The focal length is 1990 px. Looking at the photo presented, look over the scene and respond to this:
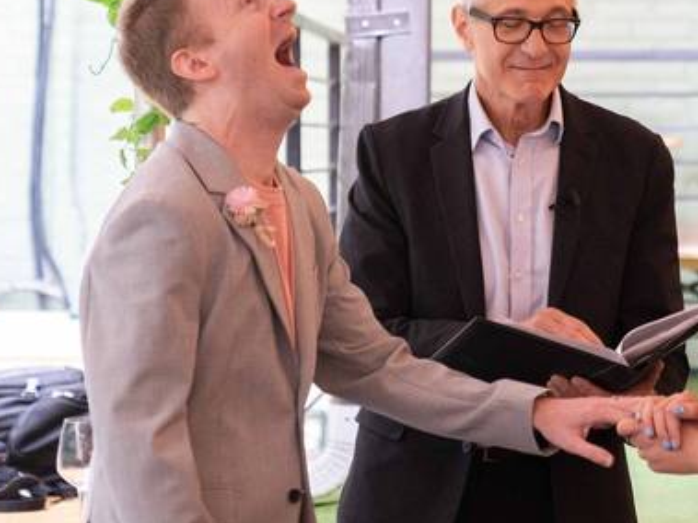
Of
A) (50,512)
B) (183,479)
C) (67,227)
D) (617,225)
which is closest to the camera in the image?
(183,479)

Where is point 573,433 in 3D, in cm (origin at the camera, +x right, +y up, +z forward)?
(33, -25, 292)

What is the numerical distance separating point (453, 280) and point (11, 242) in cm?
729

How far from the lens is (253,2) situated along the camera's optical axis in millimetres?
2572

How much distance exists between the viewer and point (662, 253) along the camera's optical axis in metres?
3.23

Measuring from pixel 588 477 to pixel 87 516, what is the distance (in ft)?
2.94

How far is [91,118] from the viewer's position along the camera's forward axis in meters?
10.3

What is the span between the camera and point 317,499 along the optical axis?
4.71m

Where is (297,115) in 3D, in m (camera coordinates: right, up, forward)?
(-0.07, 0.19, 2.66)

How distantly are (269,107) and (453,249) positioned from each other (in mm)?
674

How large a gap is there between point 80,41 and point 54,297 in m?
1.30

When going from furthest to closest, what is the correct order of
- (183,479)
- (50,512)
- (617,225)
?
(50,512)
(617,225)
(183,479)

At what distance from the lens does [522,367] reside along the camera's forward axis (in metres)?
2.91

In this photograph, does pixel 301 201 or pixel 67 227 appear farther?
pixel 67 227

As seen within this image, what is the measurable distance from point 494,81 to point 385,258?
0.33 metres

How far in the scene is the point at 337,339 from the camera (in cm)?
296

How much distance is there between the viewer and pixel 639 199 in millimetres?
3193

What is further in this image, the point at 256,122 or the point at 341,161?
the point at 341,161

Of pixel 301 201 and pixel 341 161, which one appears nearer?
pixel 301 201

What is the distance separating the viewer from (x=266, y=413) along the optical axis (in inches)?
98.9

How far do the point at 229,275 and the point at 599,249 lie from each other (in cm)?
87

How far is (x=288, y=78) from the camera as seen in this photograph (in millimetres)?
2575

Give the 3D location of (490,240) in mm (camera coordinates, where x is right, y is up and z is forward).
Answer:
(227, 34, 3187)
